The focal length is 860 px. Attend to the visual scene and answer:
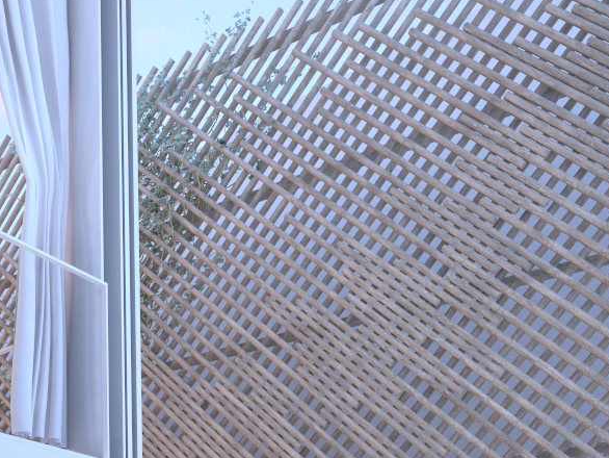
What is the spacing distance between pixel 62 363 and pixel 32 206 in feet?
1.42

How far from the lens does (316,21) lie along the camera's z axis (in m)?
5.05

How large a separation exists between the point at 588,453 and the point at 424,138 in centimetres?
169

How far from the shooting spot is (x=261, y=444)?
413 centimetres

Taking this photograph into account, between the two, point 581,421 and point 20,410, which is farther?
point 581,421

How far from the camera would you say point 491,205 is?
4.11m

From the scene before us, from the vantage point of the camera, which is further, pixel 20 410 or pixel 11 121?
pixel 11 121

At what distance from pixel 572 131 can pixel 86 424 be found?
256cm

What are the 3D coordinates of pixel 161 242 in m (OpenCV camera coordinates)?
(-0.76, 0.06, 4.90)

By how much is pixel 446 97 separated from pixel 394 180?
0.39 meters

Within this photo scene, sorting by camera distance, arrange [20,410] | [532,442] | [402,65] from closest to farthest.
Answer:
[20,410], [532,442], [402,65]

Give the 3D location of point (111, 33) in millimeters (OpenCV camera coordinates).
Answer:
(-582, -537, 2972)

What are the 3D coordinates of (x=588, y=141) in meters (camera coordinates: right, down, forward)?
(1.14, -0.30, 4.04)

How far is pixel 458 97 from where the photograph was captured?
449 centimetres

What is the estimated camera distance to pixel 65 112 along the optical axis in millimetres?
2803

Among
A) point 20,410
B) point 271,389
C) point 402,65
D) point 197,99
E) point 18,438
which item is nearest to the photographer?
point 18,438

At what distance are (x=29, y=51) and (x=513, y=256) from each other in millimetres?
2135

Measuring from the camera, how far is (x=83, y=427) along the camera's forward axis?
2365 millimetres

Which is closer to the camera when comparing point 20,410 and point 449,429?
point 20,410

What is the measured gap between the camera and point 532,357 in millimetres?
3733

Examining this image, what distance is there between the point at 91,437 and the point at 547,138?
2.54 m

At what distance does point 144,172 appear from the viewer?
5.13 m

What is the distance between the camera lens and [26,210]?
252 cm
